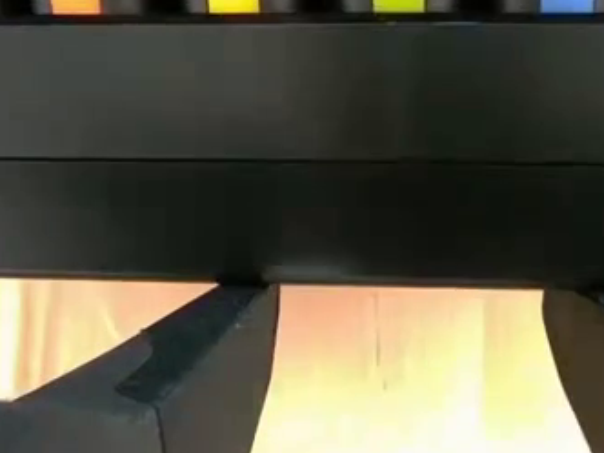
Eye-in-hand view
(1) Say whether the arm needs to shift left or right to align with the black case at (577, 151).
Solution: Right
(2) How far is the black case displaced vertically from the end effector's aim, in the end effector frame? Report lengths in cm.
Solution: Up: 3.4 centimetres
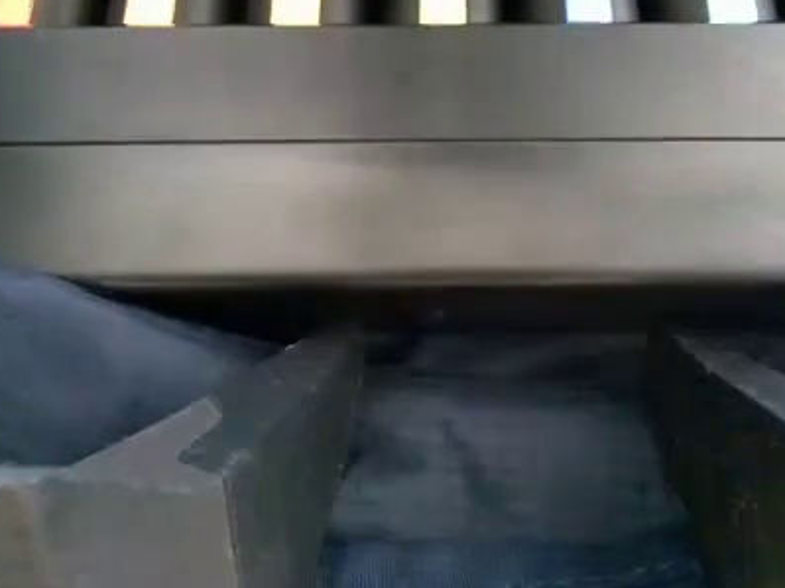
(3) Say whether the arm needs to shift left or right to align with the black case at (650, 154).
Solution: Right
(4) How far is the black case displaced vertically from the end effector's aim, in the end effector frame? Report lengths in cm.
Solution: Up: 3.7 centimetres
